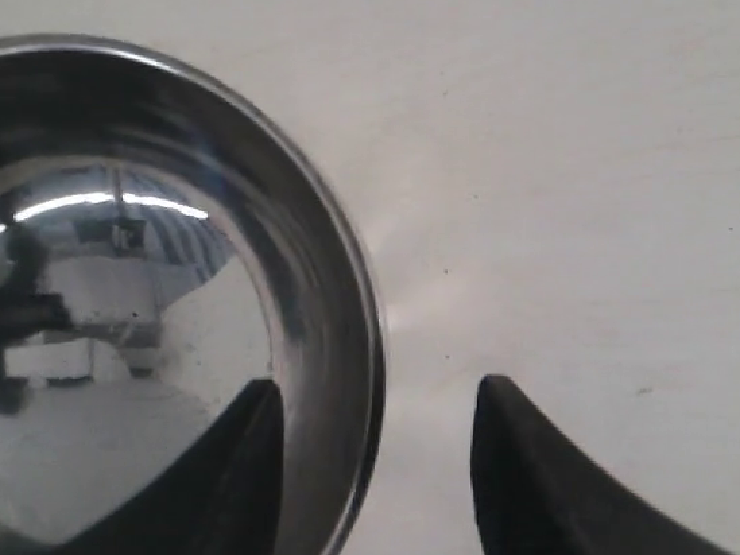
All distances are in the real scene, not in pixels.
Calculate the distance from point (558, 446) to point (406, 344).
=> Approx. 9.8 cm
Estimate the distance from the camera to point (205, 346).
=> Approx. 15.5 cm
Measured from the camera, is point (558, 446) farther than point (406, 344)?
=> No
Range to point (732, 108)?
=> Approx. 17.7 cm
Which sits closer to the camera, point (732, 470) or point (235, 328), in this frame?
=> Point (235, 328)
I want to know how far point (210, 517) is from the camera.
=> Approx. 7.5 cm
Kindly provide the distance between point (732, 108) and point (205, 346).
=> Approx. 15.1 cm
